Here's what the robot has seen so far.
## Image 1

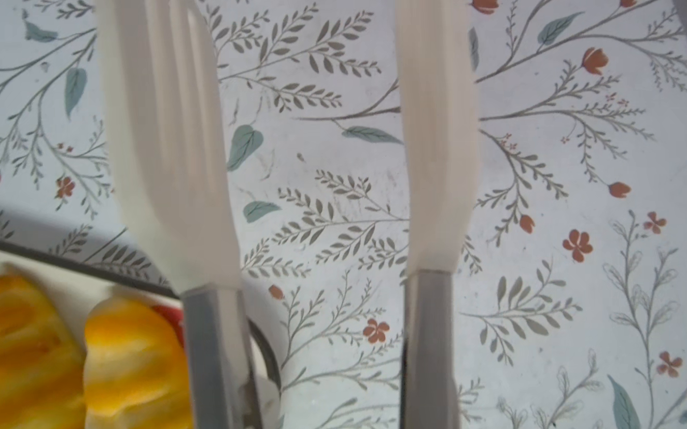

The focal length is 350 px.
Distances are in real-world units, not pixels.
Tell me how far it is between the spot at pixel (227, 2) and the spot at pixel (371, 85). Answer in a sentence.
I'd say 108 mm.
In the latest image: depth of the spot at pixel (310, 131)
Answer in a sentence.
Its depth is about 219 mm.
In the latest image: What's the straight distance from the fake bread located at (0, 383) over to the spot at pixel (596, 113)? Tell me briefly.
Roughly 355 mm.
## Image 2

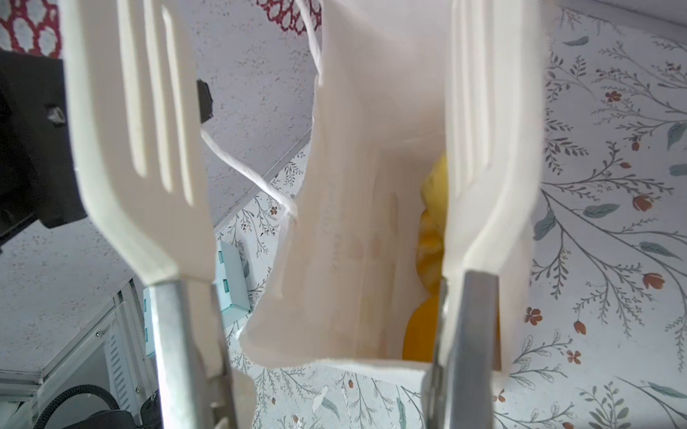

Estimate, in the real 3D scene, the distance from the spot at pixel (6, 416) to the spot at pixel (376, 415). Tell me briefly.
685 mm or so.
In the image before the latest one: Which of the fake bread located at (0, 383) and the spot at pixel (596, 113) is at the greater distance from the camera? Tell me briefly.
Looks like the spot at pixel (596, 113).
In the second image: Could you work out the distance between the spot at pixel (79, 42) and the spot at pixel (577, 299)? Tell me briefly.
About 406 mm, straight-line.
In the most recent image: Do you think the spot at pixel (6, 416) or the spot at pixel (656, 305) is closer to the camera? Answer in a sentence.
That would be the spot at pixel (656, 305).
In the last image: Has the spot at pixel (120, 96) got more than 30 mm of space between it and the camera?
Yes.
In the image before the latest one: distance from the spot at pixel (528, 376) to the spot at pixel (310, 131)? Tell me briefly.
Just about 188 mm.
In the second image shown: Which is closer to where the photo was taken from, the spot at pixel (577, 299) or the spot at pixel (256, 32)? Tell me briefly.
Should be the spot at pixel (577, 299).
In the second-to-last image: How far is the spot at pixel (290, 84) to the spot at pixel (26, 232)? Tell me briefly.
About 191 mm, straight-line.
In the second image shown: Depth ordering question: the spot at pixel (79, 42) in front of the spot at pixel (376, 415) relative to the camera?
Yes.
